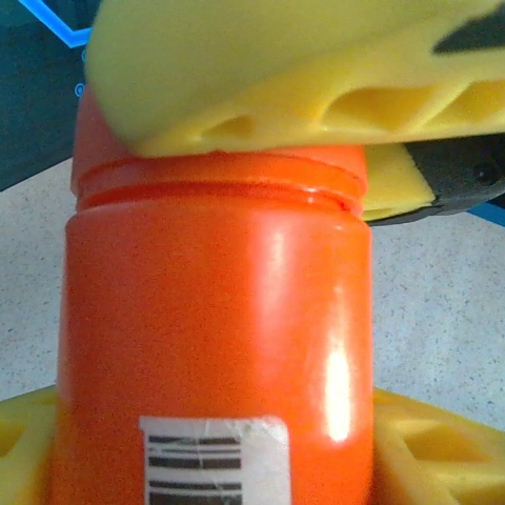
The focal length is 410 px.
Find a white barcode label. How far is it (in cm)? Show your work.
Position in the image: (214, 458)
Endpoints: (145, 460), (289, 460)
Size in pixels = 289 − 145 = 144 px
True size ≈ 1.8 cm
Distance = focal length × true size ÷ size in pixels = 410 × 1.8 ÷ 144 = 5.1 cm
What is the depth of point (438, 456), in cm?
6.3
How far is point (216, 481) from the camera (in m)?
0.049
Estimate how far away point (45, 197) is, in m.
0.505
